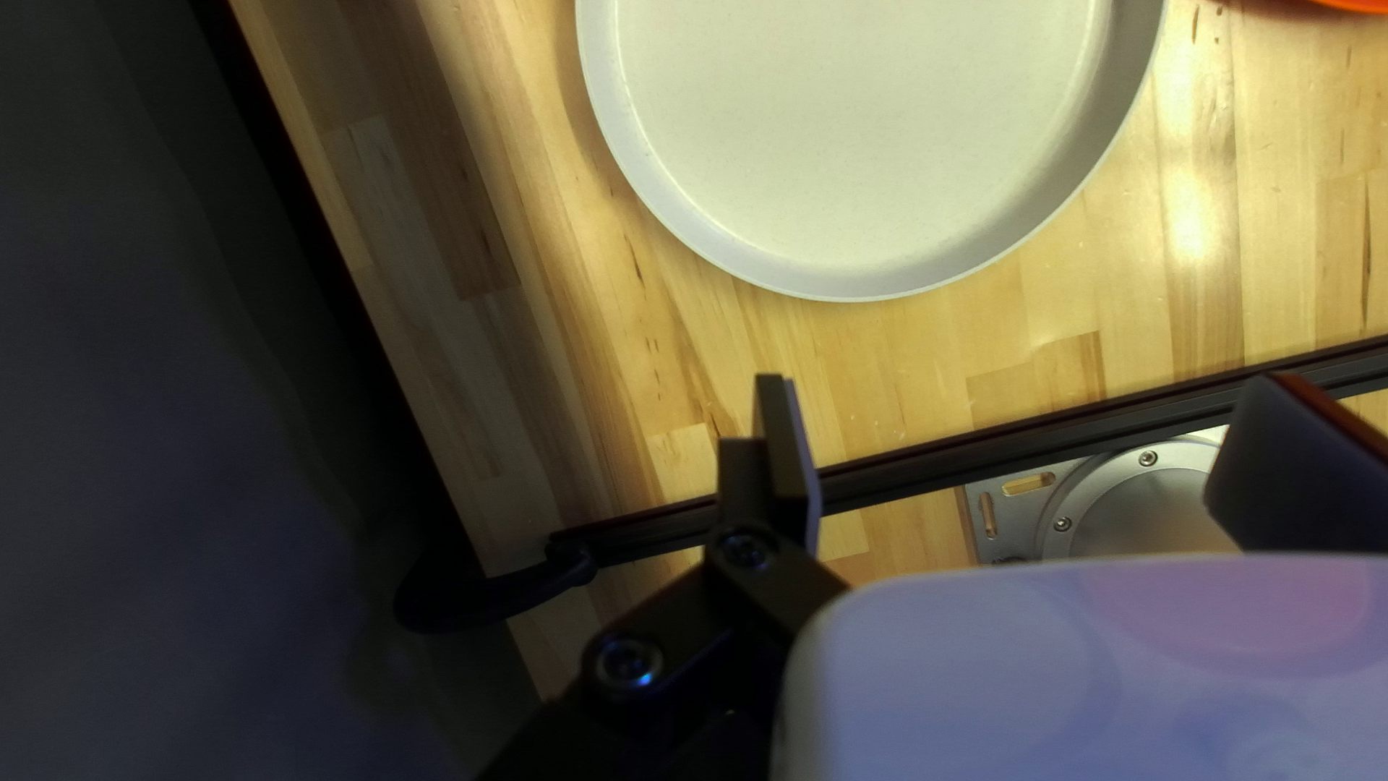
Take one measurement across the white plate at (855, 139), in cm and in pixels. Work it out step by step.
True span ≈ 22.5 cm
Edges: (611, 150), (1106, 150)
Span in pixels = 1106 - 611 = 495 px
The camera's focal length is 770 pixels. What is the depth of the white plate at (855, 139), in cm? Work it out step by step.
Distance = focal length × true span / span in pixels = 770 × 22.5 / 495 = 35.0 cm
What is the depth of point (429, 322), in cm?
40.4
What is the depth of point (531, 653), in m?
0.477
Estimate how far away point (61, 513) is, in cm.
32.1
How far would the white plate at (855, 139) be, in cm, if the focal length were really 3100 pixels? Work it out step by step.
Distance = focal length × true span / span in pixels = 3100 × 22.5 / 495 = 140.9 cm
